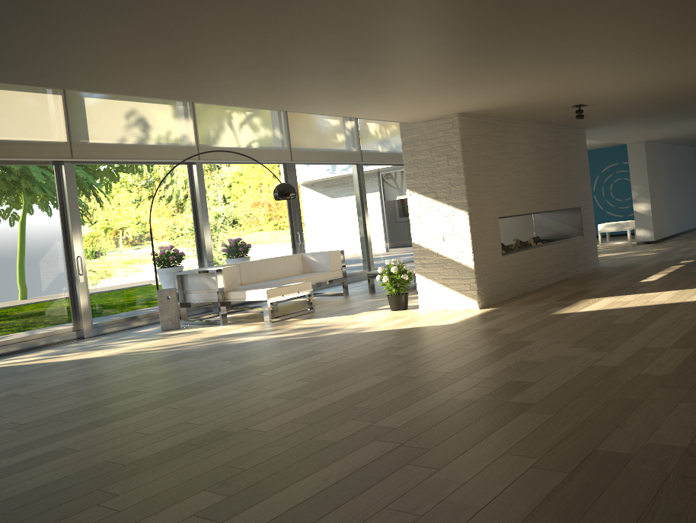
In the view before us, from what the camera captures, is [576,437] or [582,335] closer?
[576,437]

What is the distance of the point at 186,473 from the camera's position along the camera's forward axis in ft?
9.37

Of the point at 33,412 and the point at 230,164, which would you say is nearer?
the point at 33,412

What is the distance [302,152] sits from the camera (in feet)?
35.7

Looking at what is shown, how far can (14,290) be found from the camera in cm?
736

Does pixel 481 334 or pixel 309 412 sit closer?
pixel 309 412

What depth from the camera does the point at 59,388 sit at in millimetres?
5038

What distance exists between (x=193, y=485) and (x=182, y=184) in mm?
6902

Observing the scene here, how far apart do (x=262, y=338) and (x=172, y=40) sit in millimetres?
3614

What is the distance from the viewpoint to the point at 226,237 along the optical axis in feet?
31.4

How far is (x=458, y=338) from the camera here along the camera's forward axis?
17.3 feet

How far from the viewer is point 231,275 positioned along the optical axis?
797 cm

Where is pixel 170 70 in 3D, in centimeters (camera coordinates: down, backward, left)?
(-109, -380, 101)

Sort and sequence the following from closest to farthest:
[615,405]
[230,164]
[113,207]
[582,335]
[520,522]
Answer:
[520,522]
[615,405]
[582,335]
[113,207]
[230,164]

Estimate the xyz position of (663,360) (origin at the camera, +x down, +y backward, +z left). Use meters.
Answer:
(0.56, -3.89, -1.79)

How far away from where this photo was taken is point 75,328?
790 centimetres

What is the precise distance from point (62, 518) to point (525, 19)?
3.21m

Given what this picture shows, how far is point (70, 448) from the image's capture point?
3.42 m

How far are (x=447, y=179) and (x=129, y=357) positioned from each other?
3.50 metres

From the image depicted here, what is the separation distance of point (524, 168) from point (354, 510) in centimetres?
617

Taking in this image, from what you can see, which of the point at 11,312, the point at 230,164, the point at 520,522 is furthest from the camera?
the point at 230,164

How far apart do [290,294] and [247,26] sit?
15.8 ft

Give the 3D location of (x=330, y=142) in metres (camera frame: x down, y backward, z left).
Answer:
(-2.02, -11.45, 0.29)
